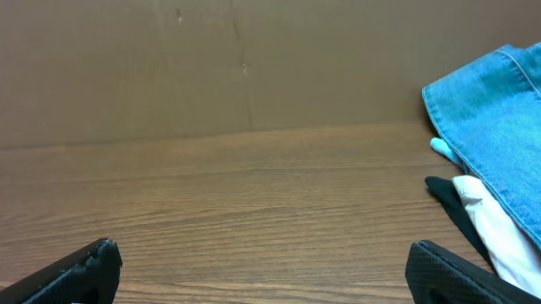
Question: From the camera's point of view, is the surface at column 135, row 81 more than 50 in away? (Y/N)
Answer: N.

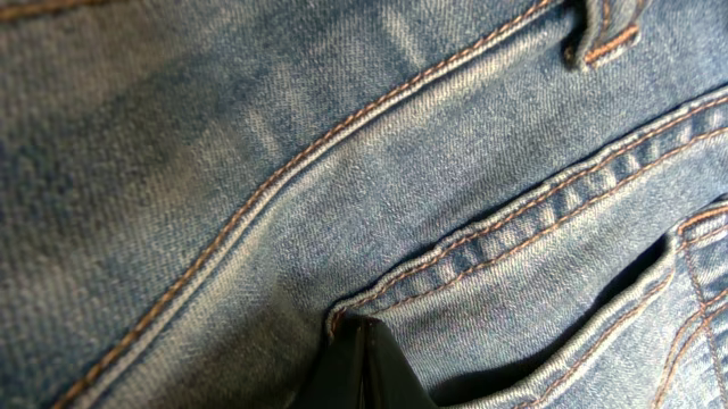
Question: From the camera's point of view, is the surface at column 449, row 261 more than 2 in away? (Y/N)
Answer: Y.

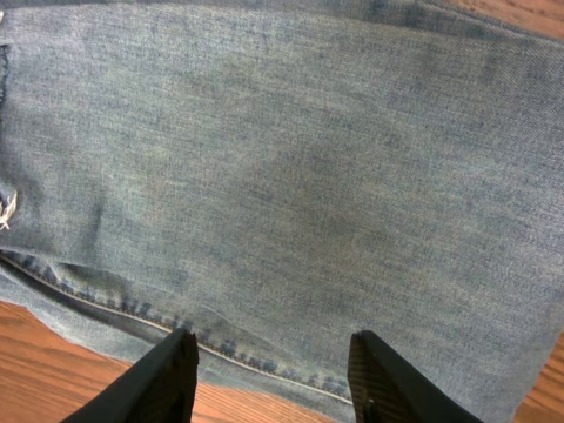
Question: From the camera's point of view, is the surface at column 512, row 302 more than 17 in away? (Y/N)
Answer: N.

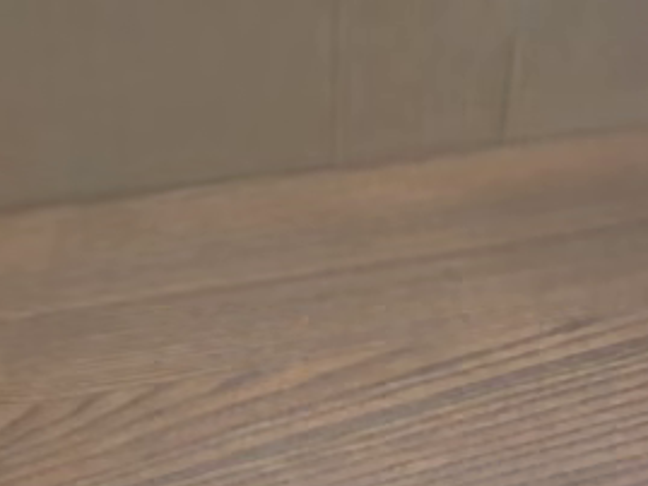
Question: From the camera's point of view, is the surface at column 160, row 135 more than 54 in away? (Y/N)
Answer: N.

